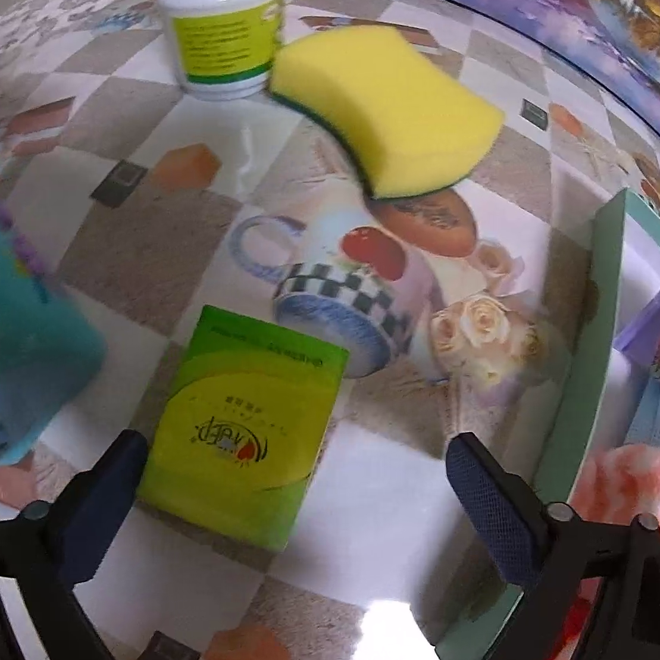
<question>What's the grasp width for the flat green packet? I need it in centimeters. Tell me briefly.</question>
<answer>Looks like 4.7 centimeters.</answer>
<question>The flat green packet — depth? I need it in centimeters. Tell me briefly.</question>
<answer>It's 9.7 centimeters away.</answer>
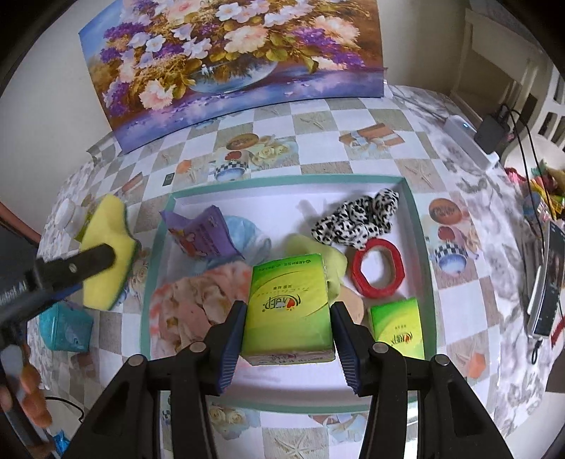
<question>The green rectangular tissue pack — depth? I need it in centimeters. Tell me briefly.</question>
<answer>It's 10.6 centimeters away.</answer>
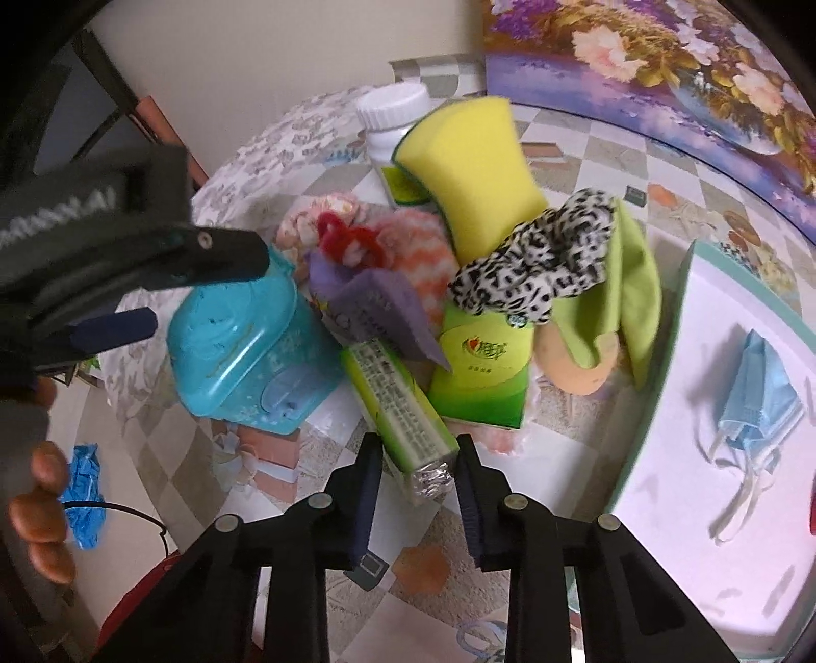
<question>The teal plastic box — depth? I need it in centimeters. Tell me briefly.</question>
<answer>It's 11.8 centimeters away.</answer>
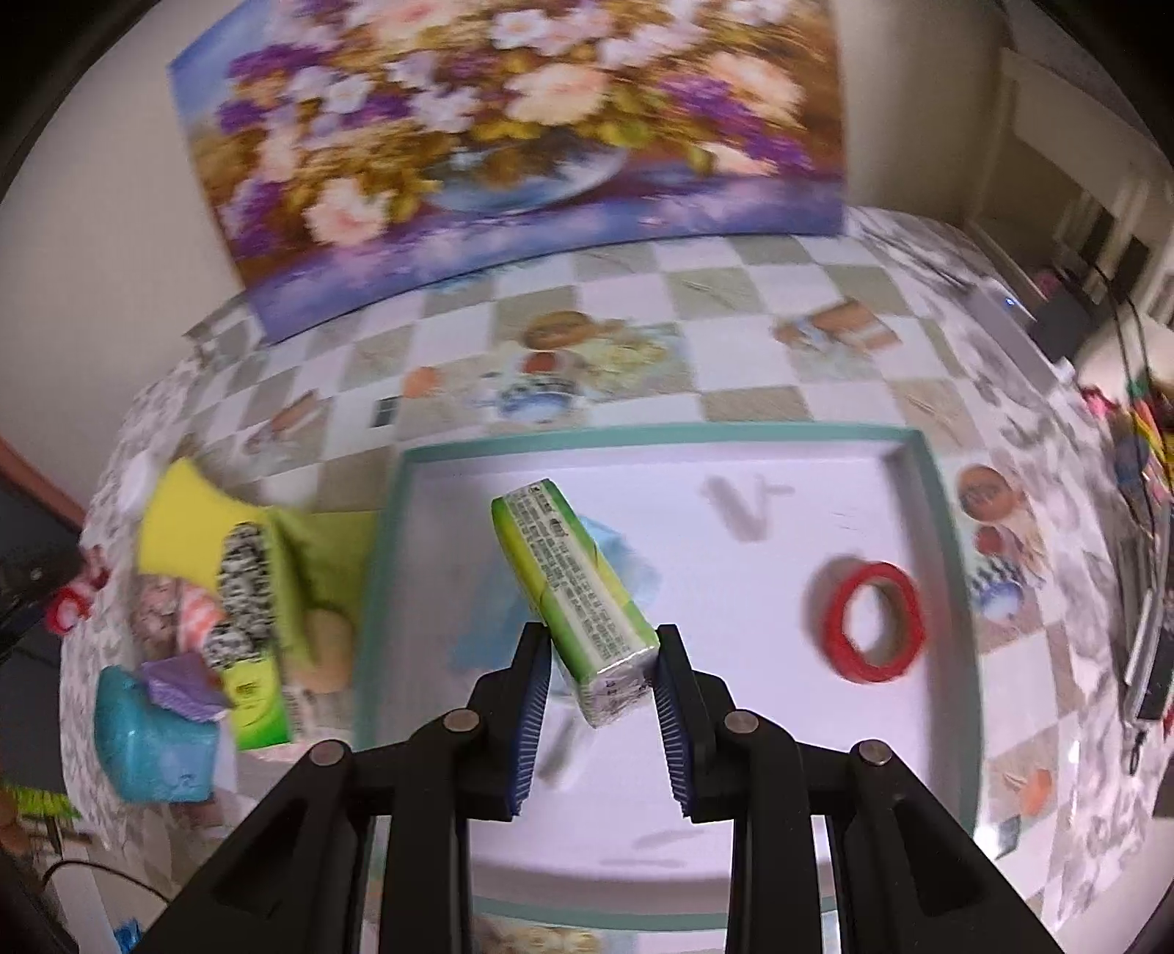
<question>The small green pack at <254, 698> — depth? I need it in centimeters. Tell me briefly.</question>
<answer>It's 19.0 centimeters away.</answer>
